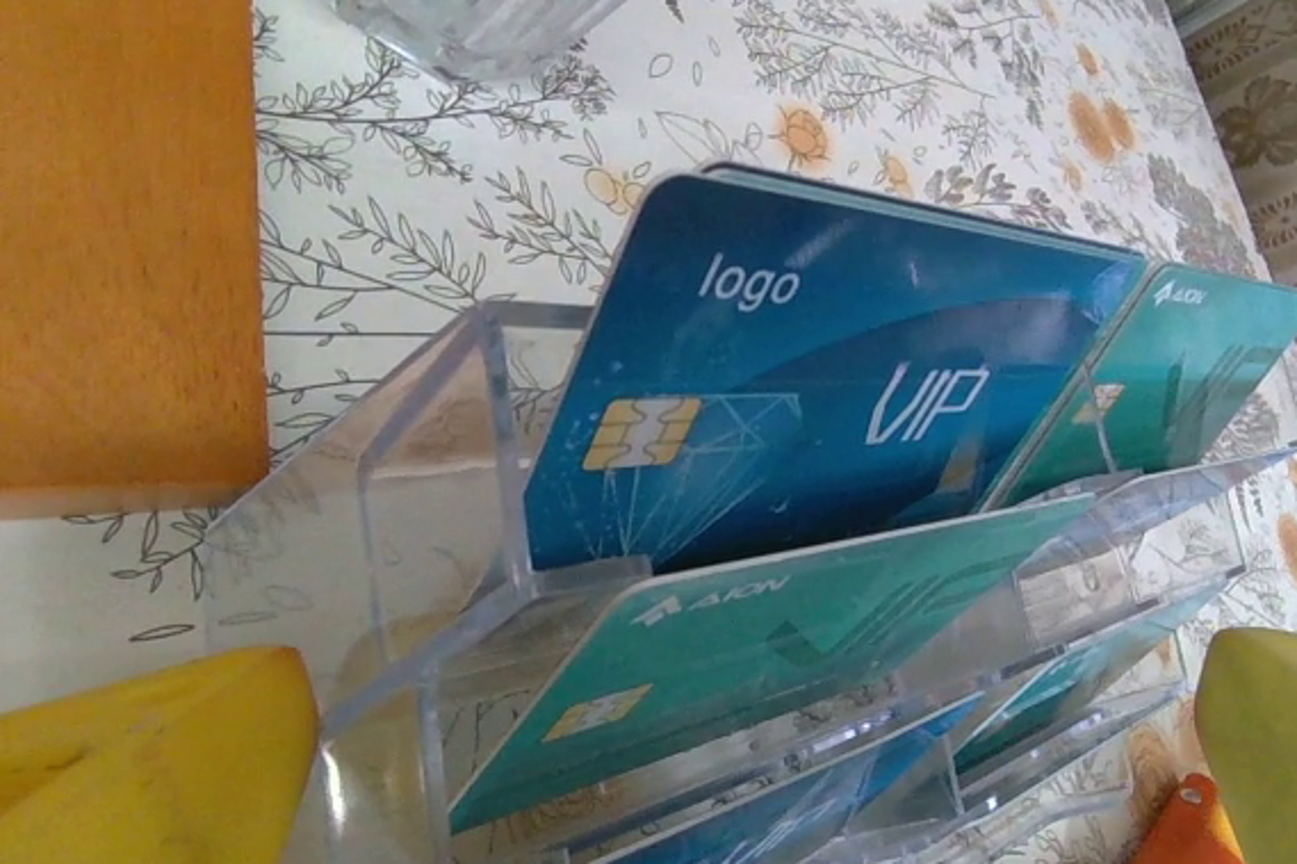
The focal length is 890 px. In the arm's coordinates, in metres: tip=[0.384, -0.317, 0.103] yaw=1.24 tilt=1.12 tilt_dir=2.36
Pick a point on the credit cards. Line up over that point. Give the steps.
Credit cards: at (778, 390)
Spot straight below the gripper: (709, 690)
Error right in the image ≈ -0.008 m, ignoring height (the point only appears right of the landing spot because of the viewpoint)
Error up in the image ≈ 0.027 m
Image right, in the arm's axes = (cos(yaw), sin(yaw)) = (cos(1.24), sin(1.24)) = (0.325, 0.946)
Image up, in the arm's axes = (-sin(yaw), cos(yaw)) = (-0.946, 0.325)
Move = error right × image right + error up × image up = -0.008 × (0.325, 0.946) + 0.027 × (-0.946, 0.325) = (-0.028, 0.001) m
Goal = tip + move = (0.384, -0.317) + (-0.028, 0.001) = (0.356, -0.316) m
Distance to move = √((-0.028)² + 0.001²) = 0.028 m
Lined up before the move (within 0.02 m)? 0.028 ≥ 0.02, so no
